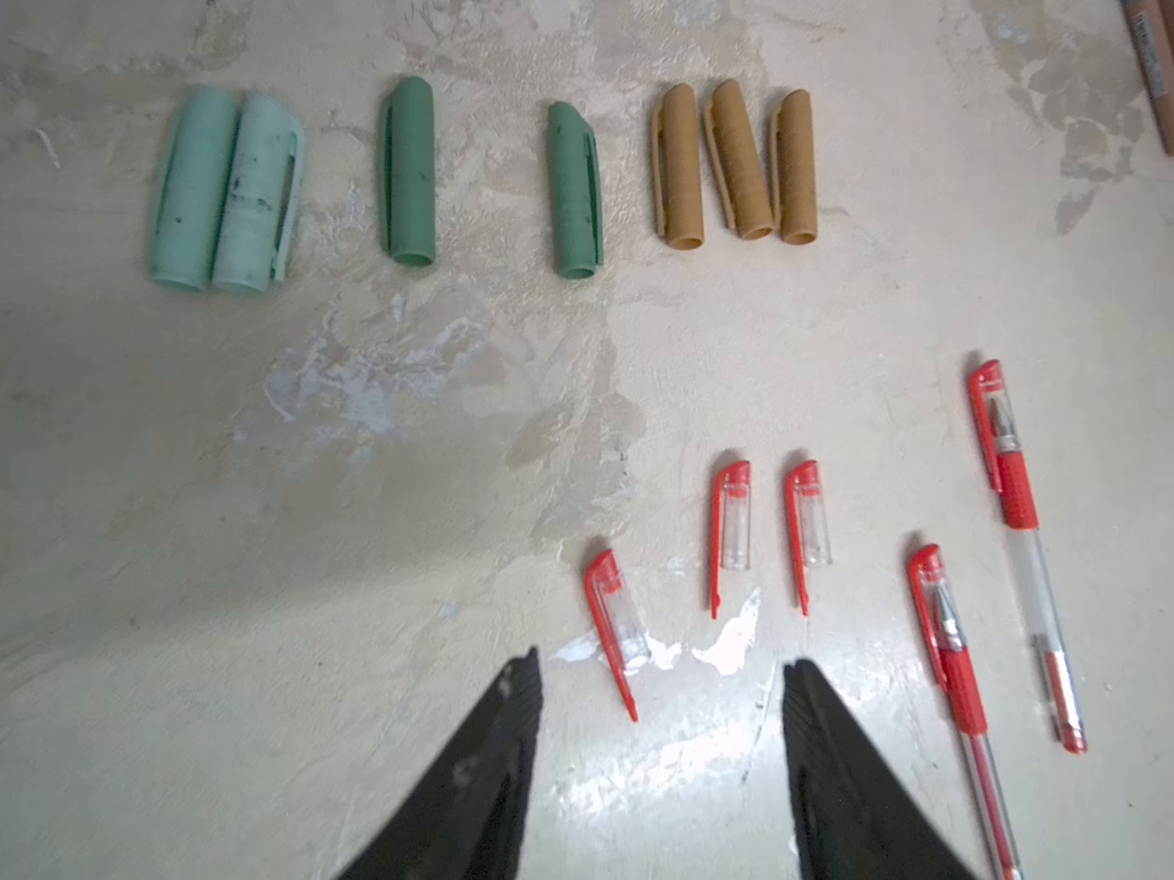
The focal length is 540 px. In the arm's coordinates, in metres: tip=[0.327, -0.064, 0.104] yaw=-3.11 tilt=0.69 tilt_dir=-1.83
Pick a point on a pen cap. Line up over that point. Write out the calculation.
Pen cap: pixel (193, 167)
Where the gripper would land: (594, 601)
Offset right in the image ≈ -0.122 m
Offset up in the image ≈ 0.124 m
Image right, in the arm's axes = (cos(yaw), sin(yaw)) = (cos(-3.11), sin(-3.11)) = (-1.000, -0.032)
Image up, in the arm's axes = (-sin(yaw), cos(yaw)) = (0.032, -1.000)
Move = offset right * image right + offset up * image up = -0.122 * (-1.000, -0.032) + 0.124 * (0.032, -1.000) = (0.126, -0.120) m
Target = tip + move = (0.327, -0.064) + (0.126, -0.120) = (0.453, -0.184) m
Length of the move = sqrt(0.126^2 + (-0.120)^2) = 0.174 m
Lined up before the move (within 0.02 m)? 0.174 >= 0.02, so no
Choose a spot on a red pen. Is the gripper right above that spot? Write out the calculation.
Red pen: pixel (986, 386)
Where the gripper would land: (594, 601)
Offset right in the image ≈ 0.166 m
Offset up in the image ≈ 0.074 m
Image right, in the arm's axes = (cos(yaw), sin(yaw)) = (cos(-3.11), sin(-3.11)) = (-1.000, -0.032)
Image up, in the arm's axes = (-sin(yaw), cos(yaw)) = (0.032, -1.000)
Move = offset right * image right + offset up * image up = 0.166 * (-1.000, -0.032) + 0.074 * (0.032, -1.000) = (-0.164, -0.079) m
Target = tip + move = (0.327, -0.064) + (-0.164, -0.079) = (0.163, -0.143) m
Length of the move = sqrt((-0.164)^2 + (-0.079)^2) = 0.182 m
Lined up (within 0.02 m)? 0.182 >= 0.02, so no
